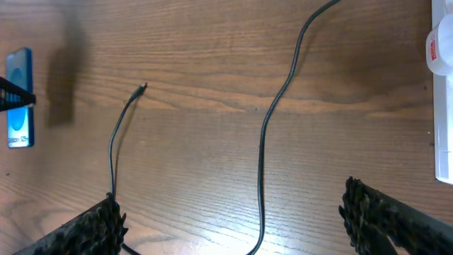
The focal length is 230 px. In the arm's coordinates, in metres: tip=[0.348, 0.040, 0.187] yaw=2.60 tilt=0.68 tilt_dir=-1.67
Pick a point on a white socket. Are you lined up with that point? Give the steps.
White socket: pixel (444, 142)
Where the gripper would land, going straight down: (278, 183)
Gap right in the picture ≈ 0.156 m
Gap up in the picture ≈ 0.043 m
Picture right, in the arm's axes = (cos(yaw), sin(yaw)) = (cos(2.60), sin(2.60)) = (-0.857, 0.516)
Picture up, in the arm's axes = (-sin(yaw), cos(yaw)) = (-0.516, -0.857)
Move = gap right · picture right + gap up · picture up = 0.156 · (-0.857, 0.516) + 0.043 · (-0.516, -0.857) = (-0.156, 0.044) m
New position = tip + move = (0.348, 0.040) + (-0.156, 0.044) = (0.192, 0.084) m
Distance to move = √((-0.156)² + 0.044²) = 0.162 m
Lined up (within 0.02 m)? 0.162 ≥ 0.02, so no
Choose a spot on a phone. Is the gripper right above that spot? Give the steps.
Phone: pixel (18, 126)
Where the gripper would land, going straight down: (278, 183)
Gap right in the picture ≈ -0.374 m
Gap up in the picture ≈ 0.078 m
Picture right, in the arm's axes = (cos(yaw), sin(yaw)) = (cos(2.60), sin(2.60)) = (-0.857, 0.516)
Picture up, in the arm's axes = (-sin(yaw), cos(yaw)) = (-0.516, -0.857)
Move = gap right · picture right + gap up · picture up = -0.374 · (-0.857, 0.516) + 0.078 · (-0.516, -0.857) = (0.280, -0.260) m
New position = tip + move = (0.348, 0.040) + (0.280, -0.260) = (0.628, -0.220) m
Distance to move = √(0.280² + (-0.260)²) = 0.382 m
Lined up (within 0.02 m)? 0.382 ≥ 0.02, so no
